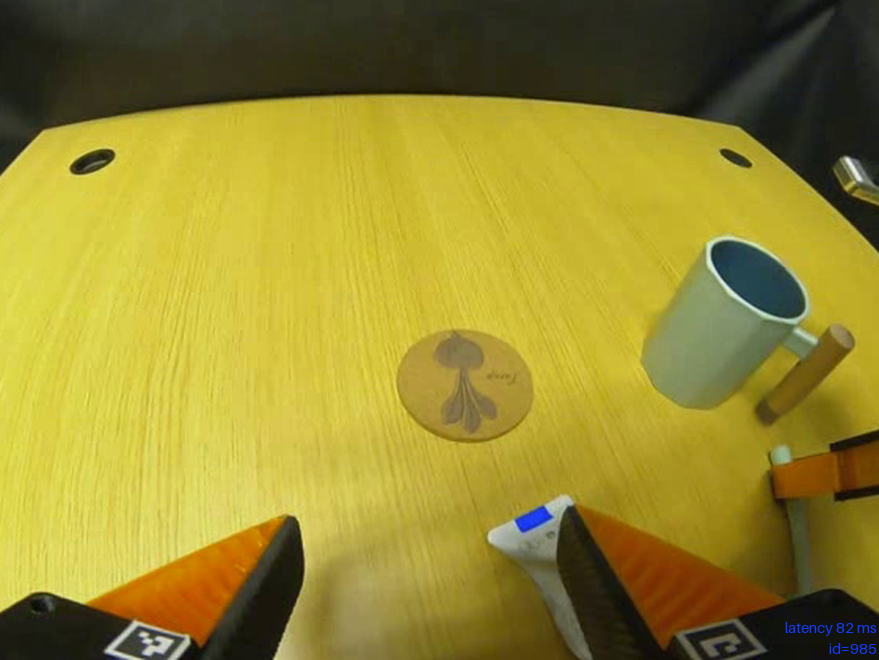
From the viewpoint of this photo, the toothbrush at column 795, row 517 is 20 cm away.
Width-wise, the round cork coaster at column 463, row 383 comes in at 7 cm.
